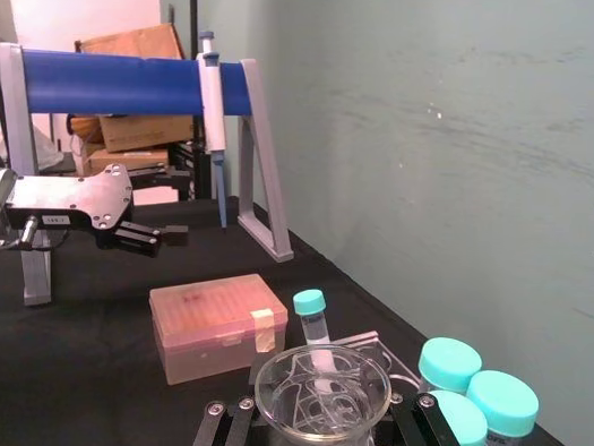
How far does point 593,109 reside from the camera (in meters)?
0.56

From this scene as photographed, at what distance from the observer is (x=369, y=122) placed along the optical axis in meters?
0.97

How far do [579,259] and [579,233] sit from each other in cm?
3.7

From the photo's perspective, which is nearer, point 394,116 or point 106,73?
point 106,73

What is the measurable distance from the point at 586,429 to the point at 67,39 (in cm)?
265.1

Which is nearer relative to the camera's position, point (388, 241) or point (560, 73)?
point (560, 73)

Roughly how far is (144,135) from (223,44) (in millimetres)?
552

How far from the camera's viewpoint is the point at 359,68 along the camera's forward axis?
98.2cm

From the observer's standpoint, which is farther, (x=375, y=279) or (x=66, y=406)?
(x=375, y=279)

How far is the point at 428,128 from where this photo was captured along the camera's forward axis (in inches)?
32.40

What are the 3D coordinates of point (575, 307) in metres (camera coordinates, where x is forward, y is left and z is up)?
(0.625, -0.394, -0.119)

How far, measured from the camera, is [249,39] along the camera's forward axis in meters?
1.47

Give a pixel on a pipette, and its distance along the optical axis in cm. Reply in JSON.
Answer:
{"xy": [212, 111], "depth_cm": 55.6}

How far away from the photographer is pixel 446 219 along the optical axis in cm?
81.4

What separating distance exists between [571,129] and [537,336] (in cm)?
31.6

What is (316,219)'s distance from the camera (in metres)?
1.24

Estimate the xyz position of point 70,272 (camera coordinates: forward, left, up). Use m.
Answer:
(0.580, 0.294, -0.064)

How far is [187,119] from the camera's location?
1993 millimetres
